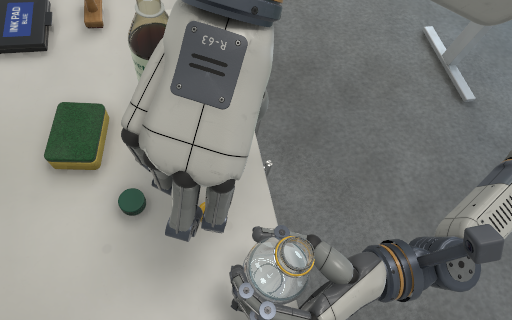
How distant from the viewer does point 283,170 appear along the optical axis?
1482mm

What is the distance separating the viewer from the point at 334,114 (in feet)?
5.446

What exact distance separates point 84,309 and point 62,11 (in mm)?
512

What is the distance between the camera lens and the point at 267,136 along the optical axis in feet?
5.087

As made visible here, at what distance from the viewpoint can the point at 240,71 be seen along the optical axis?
7.17 inches

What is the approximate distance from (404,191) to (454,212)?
1.179 meters

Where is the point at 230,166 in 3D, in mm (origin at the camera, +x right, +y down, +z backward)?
(-14, 4, -189)

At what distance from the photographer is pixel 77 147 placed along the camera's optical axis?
460 mm

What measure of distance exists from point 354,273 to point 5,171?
0.470m

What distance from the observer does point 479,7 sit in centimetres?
51.1

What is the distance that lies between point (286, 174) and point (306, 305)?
1.125m

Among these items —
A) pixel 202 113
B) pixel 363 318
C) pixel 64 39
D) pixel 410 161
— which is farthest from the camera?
pixel 410 161

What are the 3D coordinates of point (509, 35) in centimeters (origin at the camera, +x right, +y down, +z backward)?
(160.1, -78.6, -213.1)

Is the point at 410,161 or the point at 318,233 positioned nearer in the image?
the point at 318,233

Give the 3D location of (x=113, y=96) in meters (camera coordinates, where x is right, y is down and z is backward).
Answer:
(-0.229, -0.102, -0.542)

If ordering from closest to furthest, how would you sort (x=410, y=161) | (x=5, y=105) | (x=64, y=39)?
1. (x=5, y=105)
2. (x=64, y=39)
3. (x=410, y=161)

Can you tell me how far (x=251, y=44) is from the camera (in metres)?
0.181

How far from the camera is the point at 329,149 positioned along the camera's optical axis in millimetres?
1563

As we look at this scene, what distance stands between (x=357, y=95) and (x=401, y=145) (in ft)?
1.100

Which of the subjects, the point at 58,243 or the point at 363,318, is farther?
the point at 363,318

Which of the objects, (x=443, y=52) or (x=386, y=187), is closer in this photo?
(x=386, y=187)

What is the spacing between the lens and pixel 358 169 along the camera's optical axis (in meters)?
1.535

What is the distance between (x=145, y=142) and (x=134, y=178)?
31.7cm
